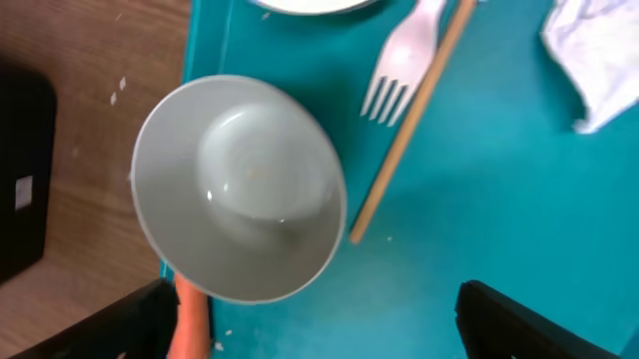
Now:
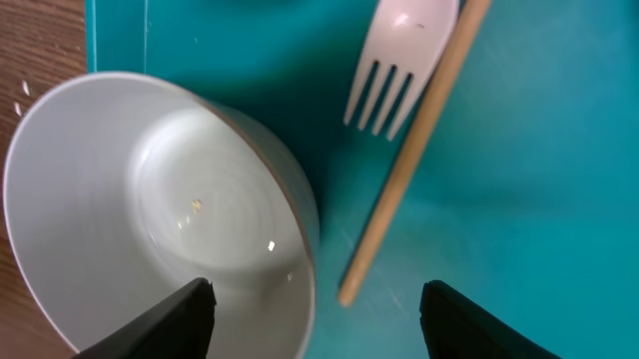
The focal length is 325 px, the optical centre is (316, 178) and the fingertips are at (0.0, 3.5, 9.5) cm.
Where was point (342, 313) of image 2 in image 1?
[353, 248]
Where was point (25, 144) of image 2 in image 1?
[153, 122]
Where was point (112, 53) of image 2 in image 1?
[203, 61]
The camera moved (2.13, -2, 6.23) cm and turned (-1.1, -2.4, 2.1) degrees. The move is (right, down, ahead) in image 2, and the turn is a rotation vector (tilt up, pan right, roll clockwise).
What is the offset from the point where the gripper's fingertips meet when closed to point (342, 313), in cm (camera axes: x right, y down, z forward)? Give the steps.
In image 1: (353, 248)
Lens distortion: small
Corrected for the turn = (353, 248) rotated by (1.1, 2.4, -2.1) degrees = (369, 240)
Shift in y = 240 - 313 = -73 px
Pixels from centre = 240 - 178 = 62 px
Depth = (focal length * move down - pixels from centre * move ahead) / shift = (325 * (-2) - 62 * 6.23) / (-73) = (-650 - 386.26) / (-73) = -1036.26 / (-73) = 14.2 cm
Right of the camera = (x - centre x) * depth / focal length = (342 - 316) * 14.2 / 325 = 1.1 cm
Down from the camera = (y - centre y) * depth / focal length = (313 - 178) * 14.2 / 325 = 5.9 cm
Offset = (right, down, depth) - fingertips = (1.1, 5.9, 14.2) - (0.0, 3.5, 9.5) = (1.1, 2.4, 4.7) cm
Between the fingers? no
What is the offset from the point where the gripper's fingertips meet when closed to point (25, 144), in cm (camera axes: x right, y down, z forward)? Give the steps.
In image 1: (153, 122)
Lens distortion: small
Corrected for the turn = (153, 122) rotated by (1.1, 2.4, -2.1) degrees = (167, 122)
Shift in x = 167 - 25 = 142 px
Pixels from centre = 167 - 316 = -149 px
Depth = (focal length * move right - pixels from centre * move ahead) / shift = (325 * 2.13 - (-149) * 6.23) / 142 = (692.25 - (-928.27)) / 142 = 1620.52 / 142 = 11.4 cm
Right of the camera = (x - centre x) * depth / focal length = (25 - 316) * 11.4 / 325 = -10.2 cm
Down from the camera = (y - centre y) * depth / focal length = (144 - 178) * 11.4 / 325 = -1.2 cm
Offset = (right, down, depth) - fingertips = (-10.2, -1.2, 11.4) - (0.0, 3.5, 9.5) = (-10.2, -4.7, 1.9) cm
Between the fingers? no
